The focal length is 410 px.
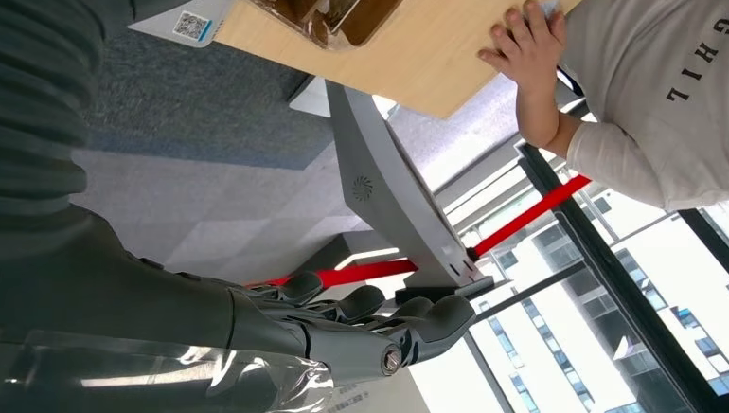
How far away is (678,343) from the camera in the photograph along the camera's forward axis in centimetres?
301.8

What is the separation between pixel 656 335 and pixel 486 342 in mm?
1504

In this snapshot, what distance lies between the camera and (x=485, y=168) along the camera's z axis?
3.746 meters

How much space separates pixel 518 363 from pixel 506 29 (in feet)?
13.196

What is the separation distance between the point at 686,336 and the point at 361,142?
310.6 cm

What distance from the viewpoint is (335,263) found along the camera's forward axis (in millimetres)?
3674

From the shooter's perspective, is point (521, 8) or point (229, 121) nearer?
point (521, 8)

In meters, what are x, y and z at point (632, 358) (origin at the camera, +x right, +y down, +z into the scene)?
(2.257, 1.278, 3.405)

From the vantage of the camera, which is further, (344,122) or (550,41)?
(344,122)

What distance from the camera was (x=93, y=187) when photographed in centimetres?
167.1

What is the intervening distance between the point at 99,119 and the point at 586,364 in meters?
4.018

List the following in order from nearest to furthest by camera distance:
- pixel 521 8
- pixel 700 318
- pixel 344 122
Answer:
pixel 521 8, pixel 344 122, pixel 700 318

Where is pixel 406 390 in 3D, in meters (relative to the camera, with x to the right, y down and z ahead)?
(0.330, 1.448, 3.193)

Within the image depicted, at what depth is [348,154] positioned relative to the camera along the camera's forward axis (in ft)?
5.138

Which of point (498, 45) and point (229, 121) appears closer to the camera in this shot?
point (498, 45)

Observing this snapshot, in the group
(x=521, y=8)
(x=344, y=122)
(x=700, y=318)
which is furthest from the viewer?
(x=700, y=318)

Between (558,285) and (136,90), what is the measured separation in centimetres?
370.4

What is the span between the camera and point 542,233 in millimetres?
3913

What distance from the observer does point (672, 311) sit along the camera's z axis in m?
3.109

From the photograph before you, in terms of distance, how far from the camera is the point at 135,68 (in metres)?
1.290

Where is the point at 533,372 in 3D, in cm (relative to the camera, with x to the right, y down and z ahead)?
(160.9, 158.3, 386.6)

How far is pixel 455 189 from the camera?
388.1cm

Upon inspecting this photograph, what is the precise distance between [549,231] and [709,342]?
1411 millimetres
